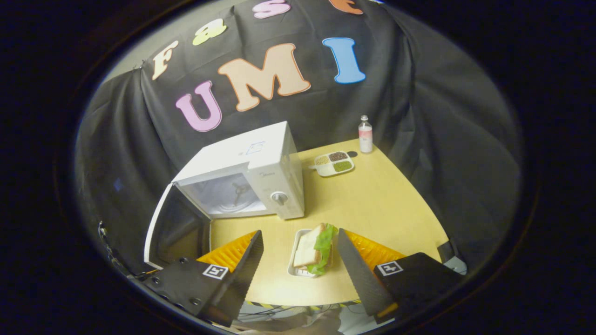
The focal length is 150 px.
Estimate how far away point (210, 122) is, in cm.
66.5
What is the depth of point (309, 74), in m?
0.540
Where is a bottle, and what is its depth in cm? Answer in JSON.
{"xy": [365, 135], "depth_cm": 58.1}
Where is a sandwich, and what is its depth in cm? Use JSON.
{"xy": [314, 244], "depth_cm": 25.7}
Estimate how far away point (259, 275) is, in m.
0.314
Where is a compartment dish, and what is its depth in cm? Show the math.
Location: (333, 163)
Edge pixels: (313, 168), (351, 159)
Span in the image = √((351 - 313)² + (168 - 159)²) = 39 px
Actual span ≈ 17.5 cm
Depth = focal length · actual span / span in the image = 150 · 17.5 / 39 = 67.3 cm
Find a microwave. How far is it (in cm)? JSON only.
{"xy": [251, 172], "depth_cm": 34.3}
